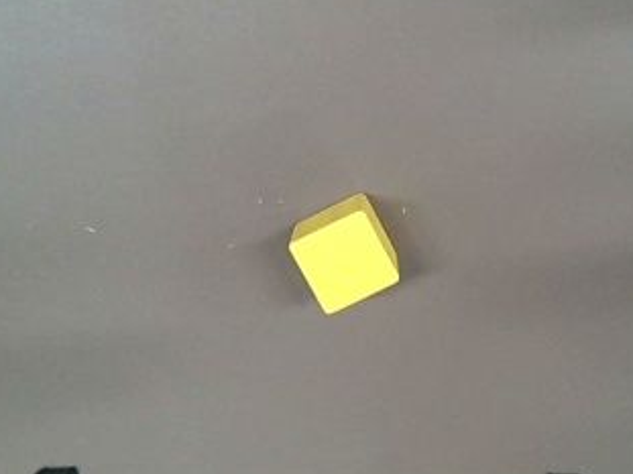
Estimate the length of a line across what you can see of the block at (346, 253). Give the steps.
Physical size ≈ 5.4 cm
Endpoints: (303, 275), (387, 234)
Apparent size = √((387 - 303)² + (275 - 234)²) = 93 px
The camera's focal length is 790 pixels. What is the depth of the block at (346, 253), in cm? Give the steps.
Distance = focal length × physical size / apparent size = 790 × 5.4 / 93 = 45.9 cm
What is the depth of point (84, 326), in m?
0.518
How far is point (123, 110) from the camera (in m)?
0.486
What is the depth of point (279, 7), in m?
0.471
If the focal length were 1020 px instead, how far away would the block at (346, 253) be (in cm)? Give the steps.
Distance = focal length × physical size / apparent size = 1020 × 5.4 / 93 = 59.2 cm
